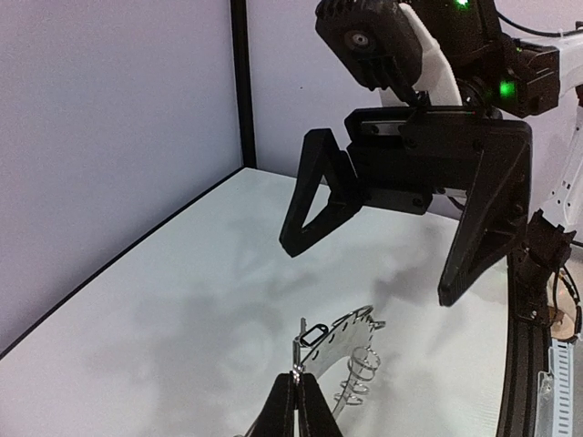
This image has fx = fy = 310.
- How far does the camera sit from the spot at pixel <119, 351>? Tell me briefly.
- In camera coordinates, the spot at pixel <119, 351> has a depth of 0.394 metres.
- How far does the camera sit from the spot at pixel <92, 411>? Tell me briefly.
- In camera coordinates, the spot at pixel <92, 411> has a depth of 0.309 metres.
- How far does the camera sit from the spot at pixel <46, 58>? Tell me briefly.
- In camera coordinates, the spot at pixel <46, 58> has a depth of 0.355 metres.
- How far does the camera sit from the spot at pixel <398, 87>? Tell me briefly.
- In camera coordinates, the spot at pixel <398, 87> has a depth of 0.144 metres.
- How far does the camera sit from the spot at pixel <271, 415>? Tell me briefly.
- In camera coordinates, the spot at pixel <271, 415> has a depth of 0.066 metres.
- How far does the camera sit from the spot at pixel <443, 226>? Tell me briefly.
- In camera coordinates, the spot at pixel <443, 226> has a depth of 0.615 metres.
